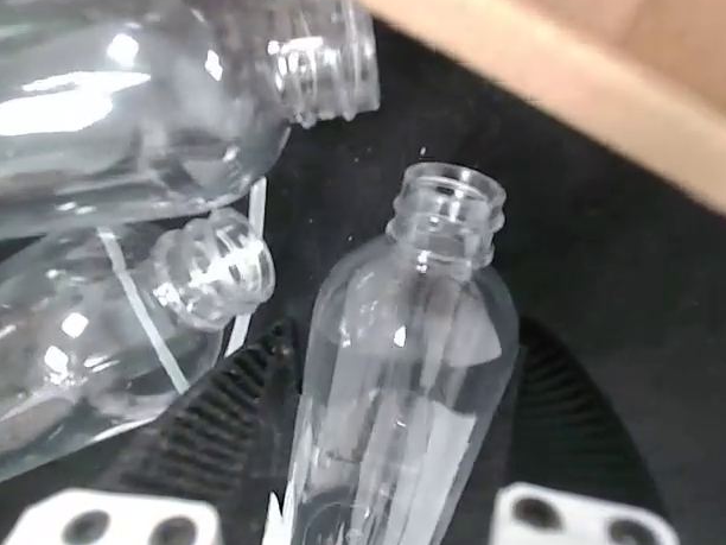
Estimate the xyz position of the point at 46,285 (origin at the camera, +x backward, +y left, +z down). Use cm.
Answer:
(-10.0, 5.9, 0.2)

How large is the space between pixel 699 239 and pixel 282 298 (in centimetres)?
9.2

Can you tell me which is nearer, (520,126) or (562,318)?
(520,126)

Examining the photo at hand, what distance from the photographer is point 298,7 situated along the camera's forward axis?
0.254 ft

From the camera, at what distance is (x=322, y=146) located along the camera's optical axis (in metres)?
0.108

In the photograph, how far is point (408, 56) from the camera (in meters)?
0.099

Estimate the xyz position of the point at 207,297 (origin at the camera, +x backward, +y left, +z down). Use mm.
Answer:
(-100, 29, 5)

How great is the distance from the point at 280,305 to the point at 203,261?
1.33 inches

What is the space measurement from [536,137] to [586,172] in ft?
0.043

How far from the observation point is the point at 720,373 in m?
0.134

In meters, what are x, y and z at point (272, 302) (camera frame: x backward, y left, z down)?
(-0.129, 0.022, 0.007)

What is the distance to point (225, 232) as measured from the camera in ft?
0.335

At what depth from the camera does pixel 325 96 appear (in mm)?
81

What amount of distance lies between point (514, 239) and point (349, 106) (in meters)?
0.053

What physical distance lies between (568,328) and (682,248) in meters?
0.029

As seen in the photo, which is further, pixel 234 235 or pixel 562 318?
pixel 562 318

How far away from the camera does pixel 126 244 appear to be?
10.0 centimetres

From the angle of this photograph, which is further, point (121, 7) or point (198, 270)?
point (198, 270)

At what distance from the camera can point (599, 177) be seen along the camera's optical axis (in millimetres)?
110

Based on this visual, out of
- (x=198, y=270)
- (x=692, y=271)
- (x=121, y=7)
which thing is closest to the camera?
(x=121, y=7)

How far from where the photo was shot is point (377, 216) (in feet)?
0.382

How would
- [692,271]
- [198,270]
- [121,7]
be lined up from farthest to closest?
[692,271], [198,270], [121,7]

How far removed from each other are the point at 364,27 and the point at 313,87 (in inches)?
0.44
